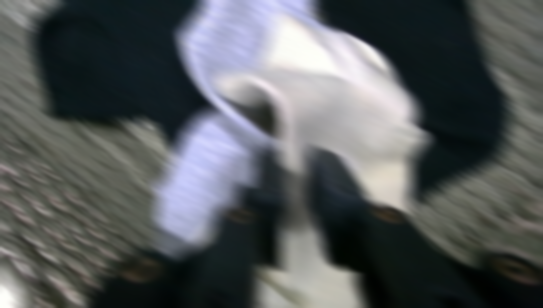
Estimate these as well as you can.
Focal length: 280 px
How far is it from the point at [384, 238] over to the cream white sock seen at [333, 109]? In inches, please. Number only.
1.9
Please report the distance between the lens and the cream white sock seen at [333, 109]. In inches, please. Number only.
3.7
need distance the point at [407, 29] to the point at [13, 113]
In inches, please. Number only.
9.2
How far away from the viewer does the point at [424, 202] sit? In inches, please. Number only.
6.1
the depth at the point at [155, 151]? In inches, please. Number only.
6.6
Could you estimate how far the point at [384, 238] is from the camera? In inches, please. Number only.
2.5
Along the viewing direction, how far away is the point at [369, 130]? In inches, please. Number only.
4.2
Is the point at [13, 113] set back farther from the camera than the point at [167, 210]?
yep
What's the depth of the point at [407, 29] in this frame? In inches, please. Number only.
5.5
